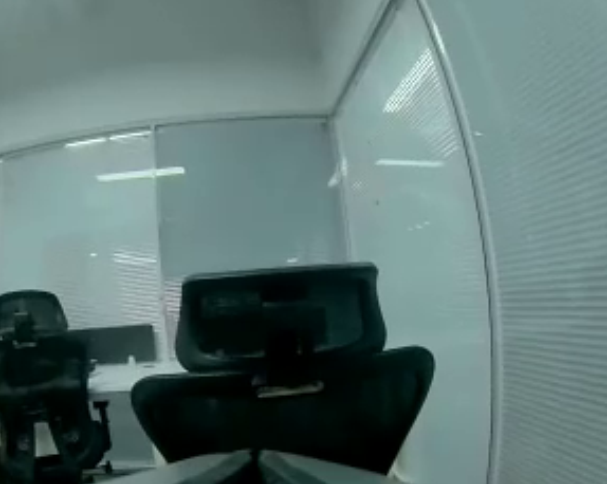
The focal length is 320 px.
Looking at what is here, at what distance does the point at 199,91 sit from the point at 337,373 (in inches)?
92.70

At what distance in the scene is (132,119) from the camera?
207.8 cm

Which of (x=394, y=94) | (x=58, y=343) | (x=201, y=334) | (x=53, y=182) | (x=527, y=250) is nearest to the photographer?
(x=201, y=334)

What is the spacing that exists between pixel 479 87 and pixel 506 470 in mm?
1257

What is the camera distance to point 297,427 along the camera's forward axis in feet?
1.473

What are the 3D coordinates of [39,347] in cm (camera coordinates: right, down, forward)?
(-108.5, 40.5, 99.6)

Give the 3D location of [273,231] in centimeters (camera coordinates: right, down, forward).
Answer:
(-19.4, -7.3, 212.5)

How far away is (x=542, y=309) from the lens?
80.1 centimetres

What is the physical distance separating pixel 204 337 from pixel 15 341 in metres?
1.128

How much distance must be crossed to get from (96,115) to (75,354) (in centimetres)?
179.7

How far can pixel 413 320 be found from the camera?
145.3cm

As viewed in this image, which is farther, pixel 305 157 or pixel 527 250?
pixel 305 157

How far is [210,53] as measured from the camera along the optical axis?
2304 mm

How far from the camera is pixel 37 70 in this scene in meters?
2.002

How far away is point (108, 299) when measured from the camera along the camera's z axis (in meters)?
1.810

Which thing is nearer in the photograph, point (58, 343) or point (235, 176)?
point (58, 343)

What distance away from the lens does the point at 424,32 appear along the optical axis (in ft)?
4.056

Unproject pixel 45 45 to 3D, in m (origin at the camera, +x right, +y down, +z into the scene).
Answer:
(-2.092, -1.798, 2.056)

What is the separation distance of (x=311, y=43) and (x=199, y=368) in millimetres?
2774

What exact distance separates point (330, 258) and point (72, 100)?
2.273m

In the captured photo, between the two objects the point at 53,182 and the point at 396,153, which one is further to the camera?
the point at 53,182

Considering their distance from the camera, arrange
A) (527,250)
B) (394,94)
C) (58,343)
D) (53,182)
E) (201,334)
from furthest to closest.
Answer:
(53,182), (394,94), (58,343), (527,250), (201,334)

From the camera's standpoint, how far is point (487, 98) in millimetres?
976
